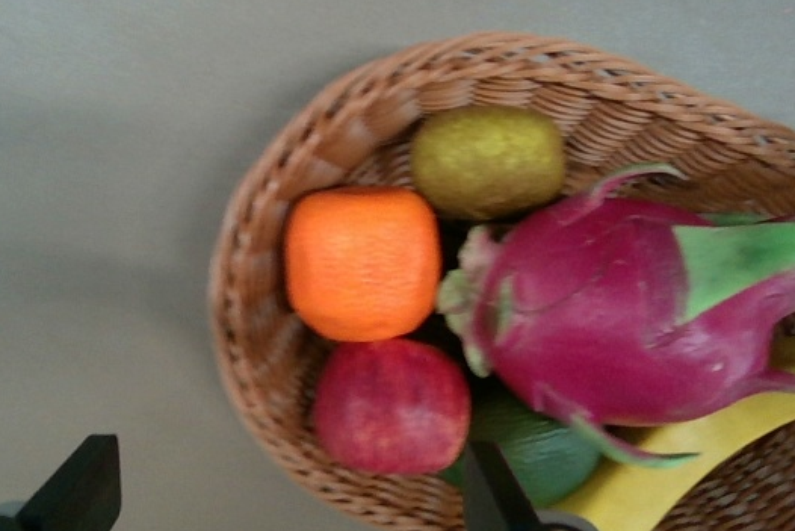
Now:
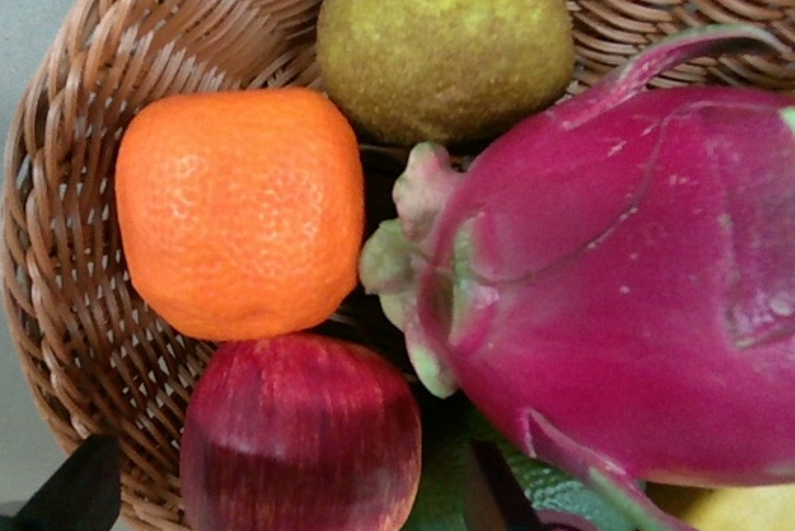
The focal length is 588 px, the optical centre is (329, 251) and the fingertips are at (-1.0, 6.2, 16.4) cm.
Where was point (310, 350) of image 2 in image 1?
[406, 348]
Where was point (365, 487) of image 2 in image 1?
[440, 430]
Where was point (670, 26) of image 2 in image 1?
[622, 149]
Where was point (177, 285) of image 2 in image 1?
[338, 309]
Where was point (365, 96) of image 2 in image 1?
[443, 196]
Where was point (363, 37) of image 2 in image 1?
[445, 165]
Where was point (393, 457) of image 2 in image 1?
[456, 413]
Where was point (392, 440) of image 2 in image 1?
[455, 403]
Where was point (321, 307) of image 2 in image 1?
[414, 322]
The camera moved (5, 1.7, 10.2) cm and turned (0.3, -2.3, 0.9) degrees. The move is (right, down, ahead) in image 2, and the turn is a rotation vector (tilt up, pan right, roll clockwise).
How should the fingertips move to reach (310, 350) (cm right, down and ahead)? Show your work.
Match in image 1: (406, 348)
Lens distortion: small
Without the rotation = (406, 348) rotated by (-0.3, 2.3, -0.9) degrees = (432, 350)
Shift in x = 432 − 310 = 122 px
Pixels from centre = 432 − 329 = 103 px
Depth = (focal length × move right − pixels from centre × move ahead) ÷ shift = (588 × 5 − 103 × 10.2) ÷ 122 = (2940 − 1050.6) ÷ 122 = 1889.4 ÷ 122 = 15.5 cm
Right of the camera = (x − centre x) × depth ÷ focal length = (310 − 329) × 15.5 ÷ 588 = -0.5 cm
Down from the camera = (y − centre y) × depth ÷ focal length = (350 − 251) × 15.5 ÷ 588 = 2.6 cm
Offset = (right, down, depth) − fingertips = (-0.5, 2.6, 15.5) − (-1.0, 6.2, 16.4) = (0.5, -3.6, -0.9) cm
Between the fingers? no
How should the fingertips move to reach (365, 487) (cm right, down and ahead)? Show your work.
Match in image 1: (440, 430)
Lens distortion: small
Without the rotation = (440, 430) rotated by (-0.3, 2.3, -0.9) degrees = (468, 433)
Shift in x = 468 − 365 = 103 px
Pixels from centre = 468 − 329 = 139 px
Depth = (focal length × move right − pixels from centre × move ahead) ÷ shift = (588 × 5 − 139 × 10.2) ÷ 103 = (2940 − 1417.8) ÷ 103 = 1522.2 ÷ 103 = 14.8 cm
Right of the camera = (x − centre x) × depth ÷ focal length = (365 − 329) × 14.8 ÷ 588 = 0.9 cm
Down from the camera = (y − centre y) × depth ÷ focal length = (487 − 251) × 14.8 ÷ 588 = 5.9 cm
Offset = (right, down, depth) − fingertips = (0.9, 5.9, 14.8) − (-1.0, 6.2, 16.4) = (1.9, -0.3, -1.6) cm
Between the fingers? yes
